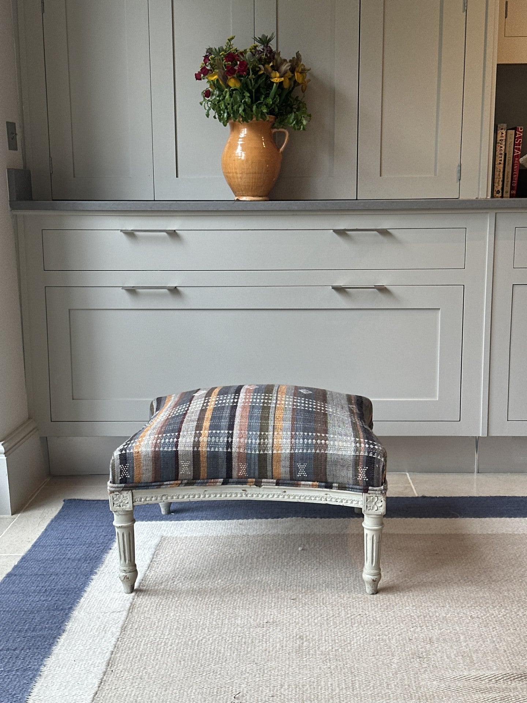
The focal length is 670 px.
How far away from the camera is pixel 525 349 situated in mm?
2410

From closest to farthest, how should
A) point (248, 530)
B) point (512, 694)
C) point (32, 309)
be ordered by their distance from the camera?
point (512, 694) < point (248, 530) < point (32, 309)

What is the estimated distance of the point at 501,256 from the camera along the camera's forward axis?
2359 millimetres

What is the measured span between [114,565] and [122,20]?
2.01 metres

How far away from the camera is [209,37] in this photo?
8.52ft

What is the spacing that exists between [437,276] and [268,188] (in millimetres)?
720

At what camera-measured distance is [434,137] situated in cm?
263

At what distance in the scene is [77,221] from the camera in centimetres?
236

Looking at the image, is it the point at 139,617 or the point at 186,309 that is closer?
the point at 139,617

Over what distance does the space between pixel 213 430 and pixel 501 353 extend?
125 cm

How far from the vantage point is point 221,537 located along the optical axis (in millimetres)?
2010

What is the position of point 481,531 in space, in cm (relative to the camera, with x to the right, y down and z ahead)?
(66, 55, 203)

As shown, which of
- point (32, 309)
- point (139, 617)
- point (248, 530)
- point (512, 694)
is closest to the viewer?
point (512, 694)

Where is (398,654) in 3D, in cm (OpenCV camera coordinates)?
(29, 65, 144)

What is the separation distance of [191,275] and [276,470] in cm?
99

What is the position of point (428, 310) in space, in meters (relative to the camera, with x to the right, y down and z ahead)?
(0.59, -0.15, 2.40)

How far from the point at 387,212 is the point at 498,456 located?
3.33 ft

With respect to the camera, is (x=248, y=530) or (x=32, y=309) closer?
(x=248, y=530)

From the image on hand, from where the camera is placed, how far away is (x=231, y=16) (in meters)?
2.59

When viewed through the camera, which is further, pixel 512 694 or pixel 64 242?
pixel 64 242

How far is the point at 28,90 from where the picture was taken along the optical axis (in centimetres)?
260

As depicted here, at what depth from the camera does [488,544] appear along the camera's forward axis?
195 centimetres

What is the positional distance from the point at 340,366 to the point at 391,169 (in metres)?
0.85
